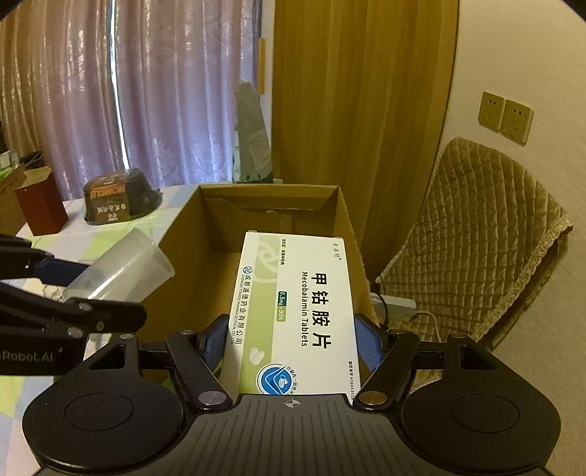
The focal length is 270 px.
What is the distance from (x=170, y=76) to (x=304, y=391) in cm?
155.8

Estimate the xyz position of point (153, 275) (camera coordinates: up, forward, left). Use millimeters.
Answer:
(-13, 150, 83)

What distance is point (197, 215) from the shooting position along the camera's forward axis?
383 mm

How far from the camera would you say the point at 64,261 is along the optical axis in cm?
13.5

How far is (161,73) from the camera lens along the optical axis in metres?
1.092

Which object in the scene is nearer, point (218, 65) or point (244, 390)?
point (244, 390)

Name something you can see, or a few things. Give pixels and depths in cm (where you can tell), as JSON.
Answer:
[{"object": "cup", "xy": [125, 267], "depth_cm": 14.0}, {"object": "red carton", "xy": [40, 205]}]

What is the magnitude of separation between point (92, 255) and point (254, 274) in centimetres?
47.8

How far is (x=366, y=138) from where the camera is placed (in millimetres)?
668

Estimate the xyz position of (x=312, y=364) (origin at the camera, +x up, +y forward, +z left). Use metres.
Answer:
(-0.050, 0.117, -0.009)

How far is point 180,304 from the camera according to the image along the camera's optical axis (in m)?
0.325

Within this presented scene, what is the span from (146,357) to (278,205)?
338 mm

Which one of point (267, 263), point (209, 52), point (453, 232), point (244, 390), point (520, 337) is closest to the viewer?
point (244, 390)

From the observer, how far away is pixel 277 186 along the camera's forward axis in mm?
381

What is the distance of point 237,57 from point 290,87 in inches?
32.88

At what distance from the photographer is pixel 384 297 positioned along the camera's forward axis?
77.1cm

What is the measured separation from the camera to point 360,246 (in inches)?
35.80

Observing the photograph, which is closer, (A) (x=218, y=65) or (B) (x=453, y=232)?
(B) (x=453, y=232)
